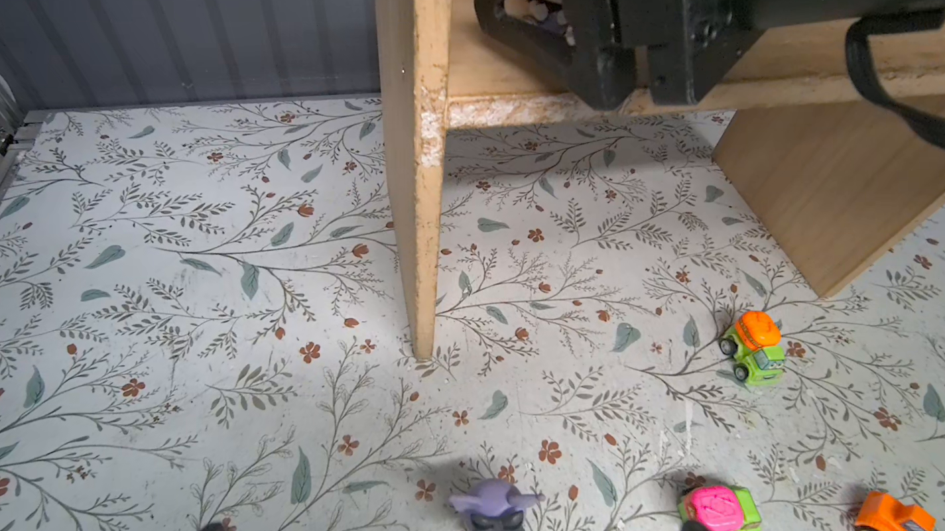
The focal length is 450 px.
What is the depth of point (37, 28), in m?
0.473
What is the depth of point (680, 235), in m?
0.455
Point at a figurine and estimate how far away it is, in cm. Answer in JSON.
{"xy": [493, 503], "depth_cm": 25.5}
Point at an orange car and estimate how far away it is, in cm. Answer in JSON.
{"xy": [895, 526], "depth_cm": 28.9}
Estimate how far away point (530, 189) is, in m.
0.479
